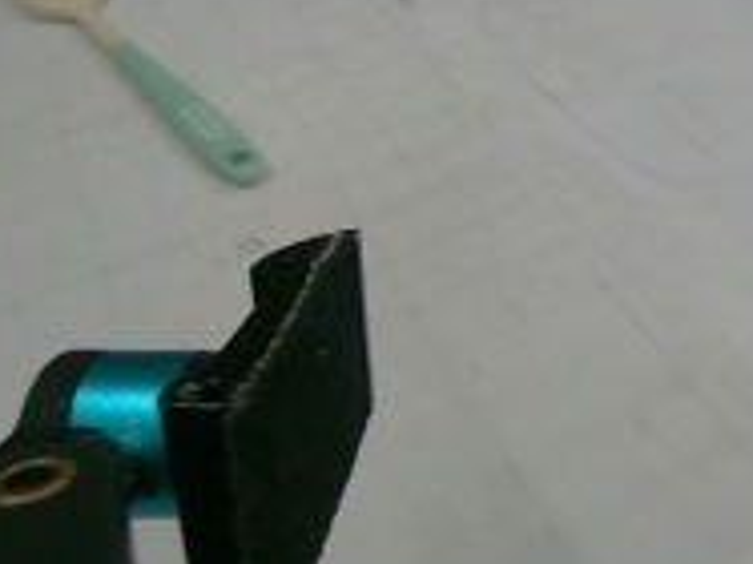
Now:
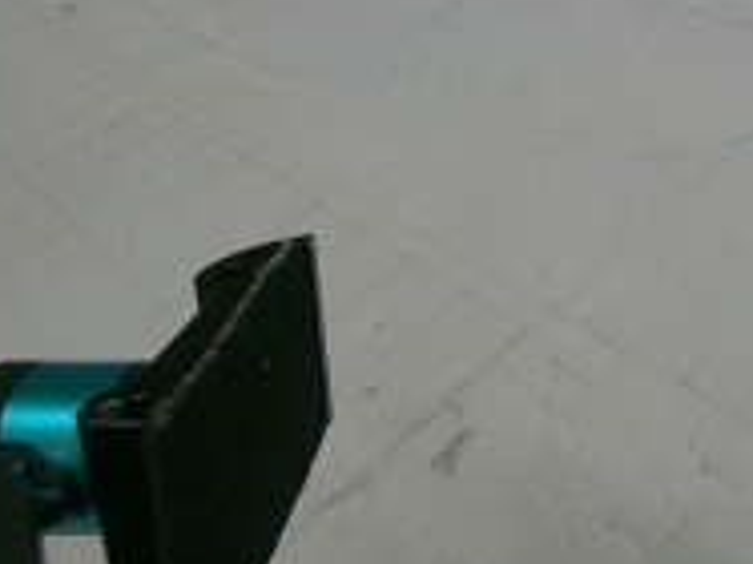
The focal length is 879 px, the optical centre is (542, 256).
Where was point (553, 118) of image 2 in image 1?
out of view
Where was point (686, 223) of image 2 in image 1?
out of view
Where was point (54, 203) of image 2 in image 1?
[394, 272]
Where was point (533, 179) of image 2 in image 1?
out of view
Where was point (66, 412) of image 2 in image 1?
on the gripper
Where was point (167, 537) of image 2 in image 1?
on the gripper
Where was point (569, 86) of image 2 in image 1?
out of view
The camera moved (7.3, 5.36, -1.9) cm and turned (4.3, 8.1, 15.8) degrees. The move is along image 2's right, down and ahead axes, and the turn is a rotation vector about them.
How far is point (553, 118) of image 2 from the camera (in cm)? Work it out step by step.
In image 1: out of view, so can't triangulate
Estimated depth ≈ 24.8 cm
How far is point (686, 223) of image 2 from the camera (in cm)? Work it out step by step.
In image 1: out of view, so can't triangulate
Estimated depth ≈ 20.6 cm
